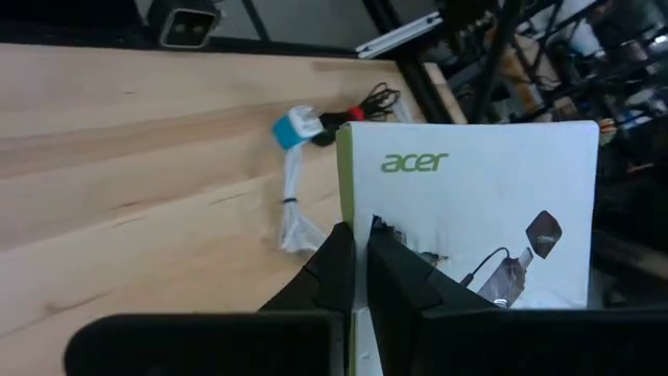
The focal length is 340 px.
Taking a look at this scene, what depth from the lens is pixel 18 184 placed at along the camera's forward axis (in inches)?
8.29

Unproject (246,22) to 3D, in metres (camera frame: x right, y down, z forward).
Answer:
(-0.102, -0.195, 0.405)

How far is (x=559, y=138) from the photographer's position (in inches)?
4.64

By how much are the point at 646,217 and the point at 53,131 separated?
1.194 ft

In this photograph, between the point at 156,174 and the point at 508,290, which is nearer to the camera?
the point at 508,290

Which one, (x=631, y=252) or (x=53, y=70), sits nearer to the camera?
(x=631, y=252)

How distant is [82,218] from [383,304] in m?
0.230

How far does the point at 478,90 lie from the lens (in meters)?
0.554

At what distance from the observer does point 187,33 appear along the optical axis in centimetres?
30.5

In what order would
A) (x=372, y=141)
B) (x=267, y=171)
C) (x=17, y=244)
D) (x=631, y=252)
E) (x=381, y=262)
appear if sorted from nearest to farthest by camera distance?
(x=381, y=262), (x=372, y=141), (x=631, y=252), (x=17, y=244), (x=267, y=171)

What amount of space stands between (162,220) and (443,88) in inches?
24.86

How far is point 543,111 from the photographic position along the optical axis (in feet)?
4.774

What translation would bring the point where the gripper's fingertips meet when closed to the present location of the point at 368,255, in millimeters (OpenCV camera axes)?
(0, 0, -17)

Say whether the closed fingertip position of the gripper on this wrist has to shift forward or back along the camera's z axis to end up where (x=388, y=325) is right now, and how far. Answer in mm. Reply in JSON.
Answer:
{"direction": "back", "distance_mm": 32}

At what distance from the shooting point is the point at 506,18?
504 millimetres

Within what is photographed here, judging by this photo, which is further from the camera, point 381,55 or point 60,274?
point 381,55

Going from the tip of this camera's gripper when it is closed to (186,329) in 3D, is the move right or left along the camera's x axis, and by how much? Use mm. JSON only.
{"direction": "left", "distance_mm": 26}

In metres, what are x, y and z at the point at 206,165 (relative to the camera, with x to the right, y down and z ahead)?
(-0.111, -0.018, 0.301)

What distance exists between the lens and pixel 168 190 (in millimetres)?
270

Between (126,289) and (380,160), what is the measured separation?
0.212 metres

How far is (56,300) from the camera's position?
202mm

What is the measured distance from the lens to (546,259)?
4.76 inches

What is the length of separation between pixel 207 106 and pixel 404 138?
0.270 meters

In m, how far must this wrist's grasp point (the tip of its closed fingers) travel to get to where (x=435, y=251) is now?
0.023

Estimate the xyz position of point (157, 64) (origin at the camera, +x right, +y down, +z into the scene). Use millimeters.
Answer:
(-158, -110, 306)

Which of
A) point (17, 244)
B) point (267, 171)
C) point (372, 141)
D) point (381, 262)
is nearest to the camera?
point (381, 262)

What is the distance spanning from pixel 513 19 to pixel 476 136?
505mm
